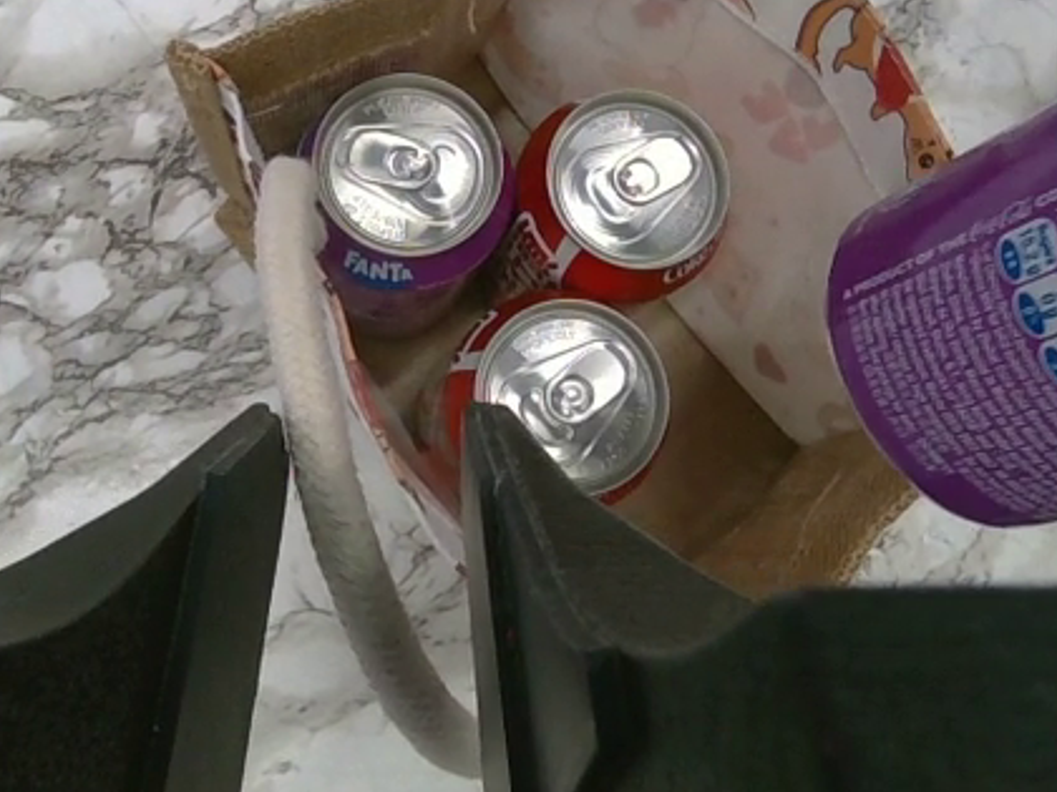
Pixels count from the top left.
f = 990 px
more distant: the purple can at pixel (x=1023, y=302) or the red Coca-Cola can at pixel (x=620, y=174): The red Coca-Cola can
the purple can at pixel (x=1023, y=302) to the red Coca-Cola can at pixel (x=620, y=174) dist: 0.148 metres
width (the red Coca-Cola can at pixel (x=620, y=174)): 0.060 metres
